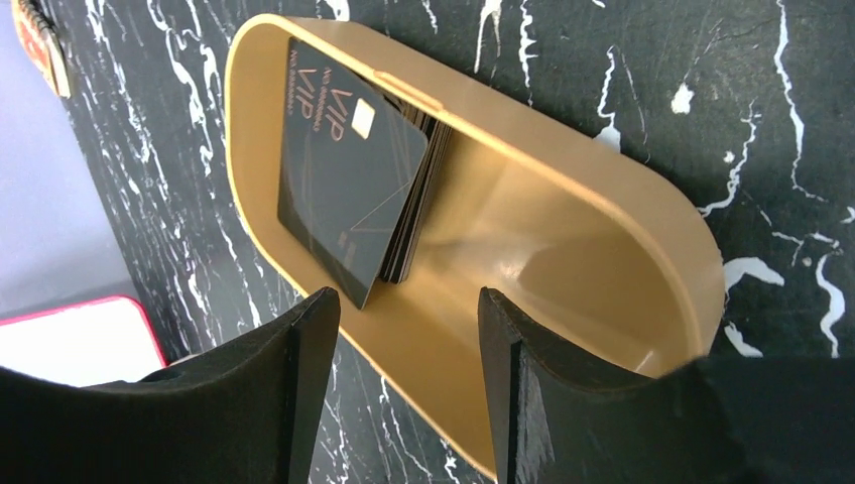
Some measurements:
Operator: If this photo were mirrored side-to-side, on which side of centre would the tan tray located at (560, 226) be: left or right?
Robot: left
Operator: Which way must the camera pan, left or right, for the tan tray located at (560, 226) to leave the frame without ever passing the middle?
Robot: left
